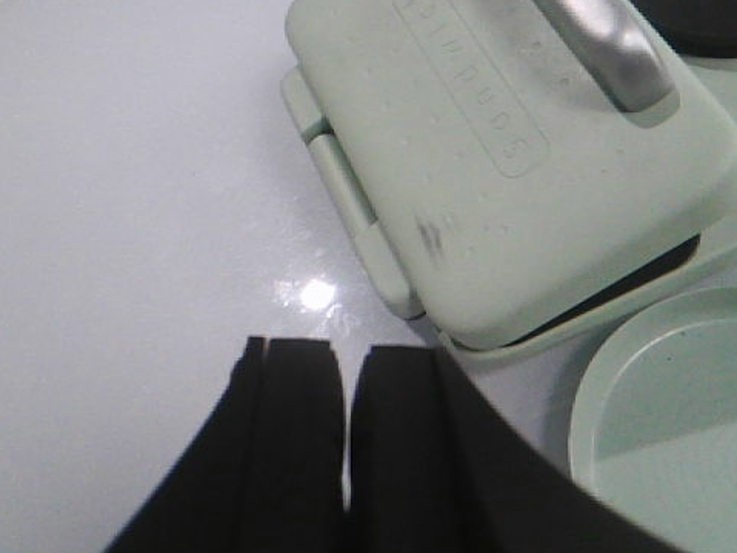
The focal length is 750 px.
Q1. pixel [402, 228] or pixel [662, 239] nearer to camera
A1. Pixel [662, 239]

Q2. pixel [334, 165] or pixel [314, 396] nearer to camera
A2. Pixel [314, 396]

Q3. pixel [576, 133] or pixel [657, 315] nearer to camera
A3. Pixel [576, 133]

